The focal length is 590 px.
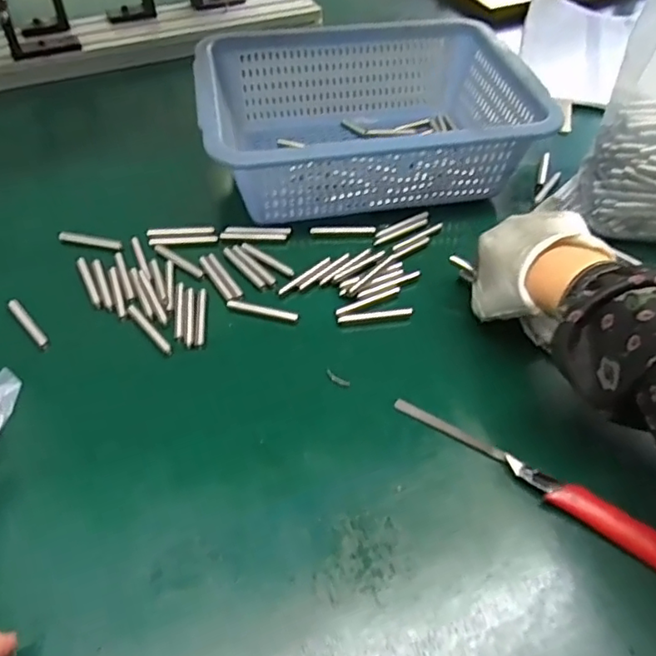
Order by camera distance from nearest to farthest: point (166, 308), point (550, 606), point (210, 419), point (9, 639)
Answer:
point (9, 639) < point (550, 606) < point (210, 419) < point (166, 308)

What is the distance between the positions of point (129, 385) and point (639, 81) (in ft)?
1.522

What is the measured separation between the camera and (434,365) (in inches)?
17.30

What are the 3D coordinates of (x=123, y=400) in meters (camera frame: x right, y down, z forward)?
(-0.143, 0.050, 0.409)

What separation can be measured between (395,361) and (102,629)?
0.251 meters

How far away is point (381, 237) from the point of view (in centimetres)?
53.0

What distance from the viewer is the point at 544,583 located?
0.330 meters

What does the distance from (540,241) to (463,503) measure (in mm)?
173

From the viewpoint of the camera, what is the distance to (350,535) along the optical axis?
0.346 metres

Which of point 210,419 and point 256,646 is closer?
point 256,646

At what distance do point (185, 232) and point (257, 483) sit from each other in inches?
10.26

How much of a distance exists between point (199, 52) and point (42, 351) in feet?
1.083

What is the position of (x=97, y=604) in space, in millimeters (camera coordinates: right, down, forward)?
(-125, 151, 319)

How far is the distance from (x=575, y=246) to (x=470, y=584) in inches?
8.47

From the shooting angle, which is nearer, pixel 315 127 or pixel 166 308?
pixel 166 308

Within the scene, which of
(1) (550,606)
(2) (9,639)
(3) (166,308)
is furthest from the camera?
(3) (166,308)

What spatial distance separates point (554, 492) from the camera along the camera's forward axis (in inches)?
13.88

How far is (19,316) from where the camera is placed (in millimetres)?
457

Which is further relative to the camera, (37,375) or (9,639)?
(37,375)

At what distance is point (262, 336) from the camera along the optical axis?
44.8 cm

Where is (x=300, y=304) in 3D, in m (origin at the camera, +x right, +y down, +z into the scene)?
(-0.022, -0.019, 0.471)

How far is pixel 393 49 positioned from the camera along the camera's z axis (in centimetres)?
63.7

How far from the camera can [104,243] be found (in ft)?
1.687
